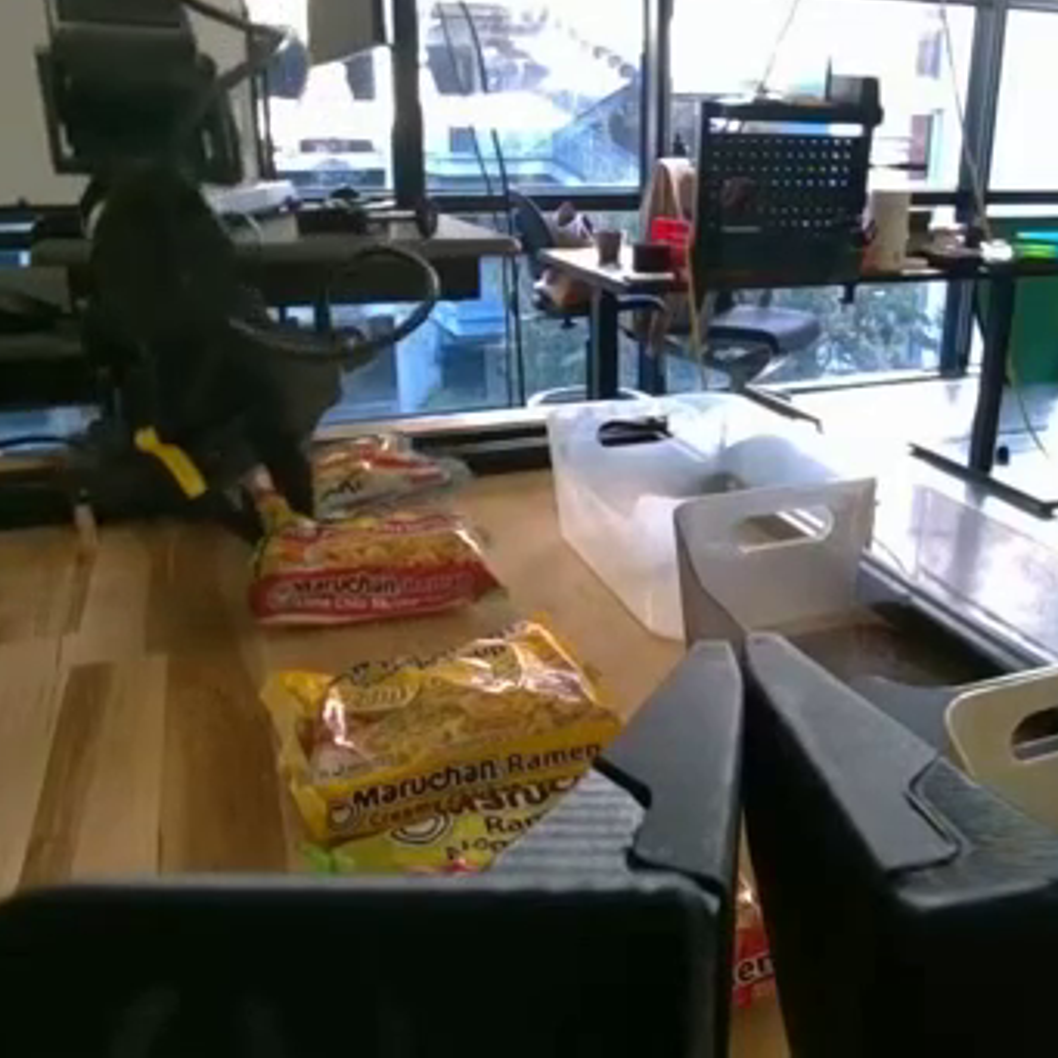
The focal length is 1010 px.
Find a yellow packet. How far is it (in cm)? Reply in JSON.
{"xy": [411, 733], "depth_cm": 38.5}
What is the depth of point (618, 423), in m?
0.642
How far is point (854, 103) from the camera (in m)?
2.399
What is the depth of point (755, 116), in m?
2.252
